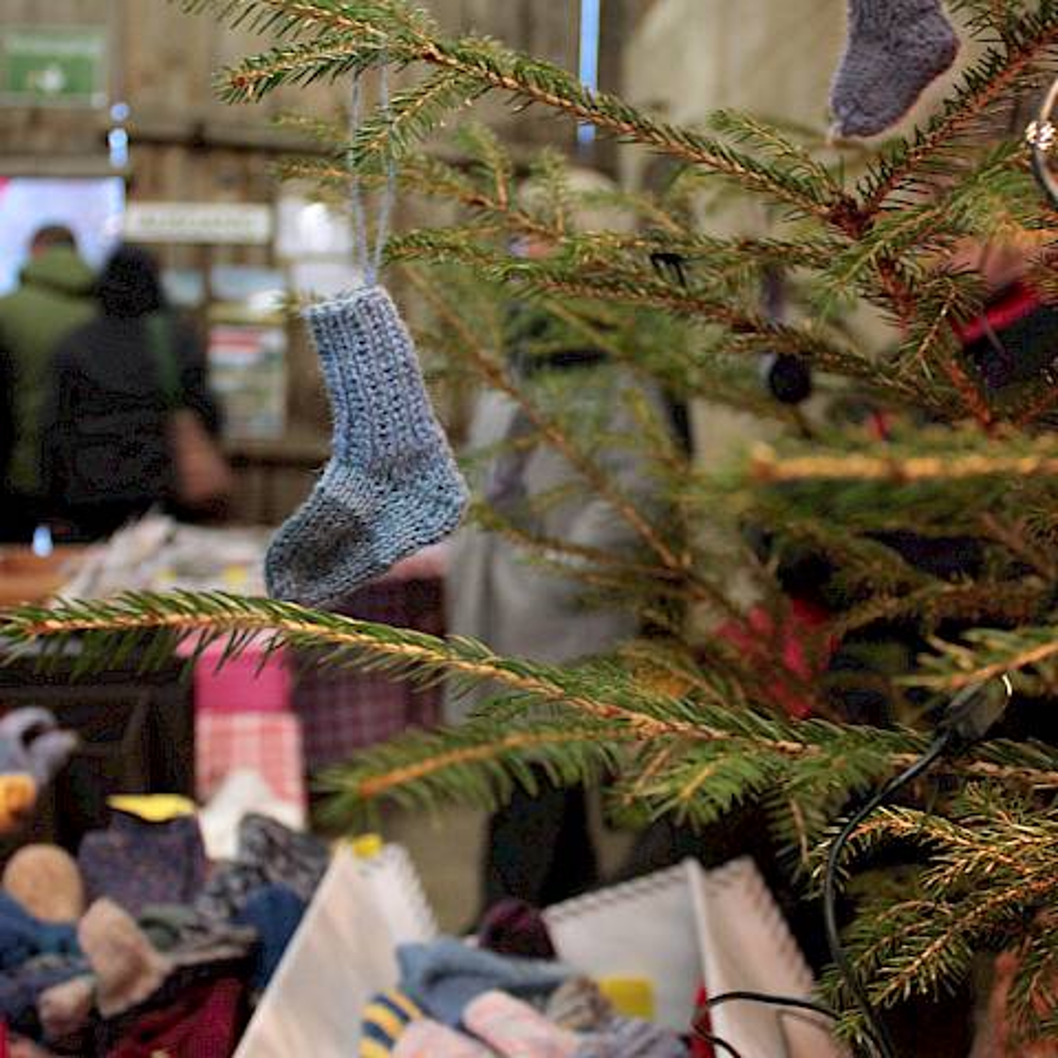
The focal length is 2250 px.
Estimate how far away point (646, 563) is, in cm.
85.8
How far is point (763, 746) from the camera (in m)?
0.58
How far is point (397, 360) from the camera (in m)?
0.64
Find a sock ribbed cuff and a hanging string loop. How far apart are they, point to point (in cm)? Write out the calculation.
Sock ribbed cuff: at (371, 378), depth ≈ 63.8 cm
Hanging string loop: at (355, 184), depth ≈ 63.4 cm
Offset in the image plane ≈ 5.5 cm
Depth offset = 63.8 − 63.4 = 0.4 cm
Straight-line distance = √(offset in the image plane² + depth offset²) = √(5.5² + 0.4²) = 5.5 cm
